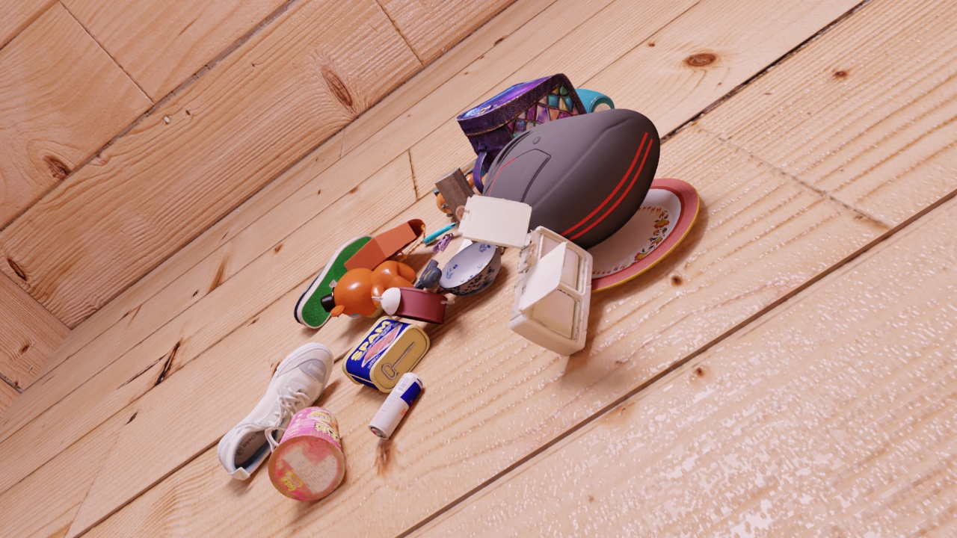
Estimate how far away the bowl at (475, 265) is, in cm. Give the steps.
Opposite edges: (441, 269), (500, 269)
True size ≈ 9.3 cm
Size in pixels = 500 − 441 = 59 px
Focal length ≈ 690 px
Distance = focal length × true size ÷ size in pixels = 690 × 9.3 ÷ 59 = 108.8 cm
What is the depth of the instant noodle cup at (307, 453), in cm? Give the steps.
Opposite edges: (308, 407), (308, 501)
True size ≈ 12.8 cm
Size in pixels = 501 − 407 = 94 px
Distance = focal length × true size ÷ size in pixels = 690 × 12.8 ÷ 94 = 94.0 cm
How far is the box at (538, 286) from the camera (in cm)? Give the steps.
Opposite edges: (485, 196), (569, 355)
True size ≈ 20.5 cm
Size in pixels = √((569 − 485)² + (355 − 196)²) = 180 px
Distance = focal length × true size ÷ size in pixels = 690 × 20.5 ÷ 180 = 78.6 cm
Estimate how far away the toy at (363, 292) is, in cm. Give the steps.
Opposite edges: (332, 317), (402, 262)
True size ≈ 16.1 cm
Size in pixels = √((402 − 332)² + (317 − 262)²) = 89 px
Distance = focal length × true size ÷ size in pixels = 690 × 16.1 ÷ 89 = 124.8 cm
